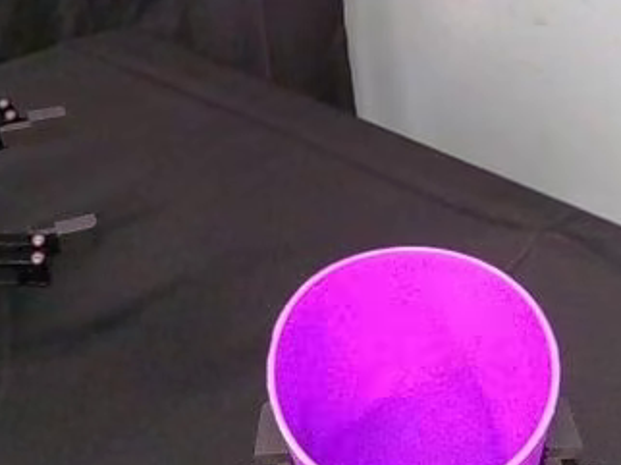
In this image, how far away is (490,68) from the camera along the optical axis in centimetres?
82.6

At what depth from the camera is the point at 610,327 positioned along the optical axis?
384mm

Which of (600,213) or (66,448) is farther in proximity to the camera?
(600,213)

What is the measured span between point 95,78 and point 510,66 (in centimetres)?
42.8

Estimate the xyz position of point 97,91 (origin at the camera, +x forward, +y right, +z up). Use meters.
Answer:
(0.707, -0.195, 0.130)

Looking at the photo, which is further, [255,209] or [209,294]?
[255,209]

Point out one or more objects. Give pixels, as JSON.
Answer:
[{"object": "purple cup", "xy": [405, 384]}]

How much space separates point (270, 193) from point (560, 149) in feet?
1.337

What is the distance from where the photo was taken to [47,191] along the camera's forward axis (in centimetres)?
56.6

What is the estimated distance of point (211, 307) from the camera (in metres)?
0.439

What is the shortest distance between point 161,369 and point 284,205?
15.4cm

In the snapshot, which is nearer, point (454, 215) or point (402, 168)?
point (454, 215)

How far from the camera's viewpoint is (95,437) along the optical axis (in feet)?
1.223

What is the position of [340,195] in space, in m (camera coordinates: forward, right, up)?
(0.514, 0.021, 0.025)

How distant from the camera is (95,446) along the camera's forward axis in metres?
0.367

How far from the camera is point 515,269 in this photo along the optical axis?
43.0cm

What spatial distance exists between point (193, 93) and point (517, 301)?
1.816 ft

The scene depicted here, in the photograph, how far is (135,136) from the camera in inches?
24.56
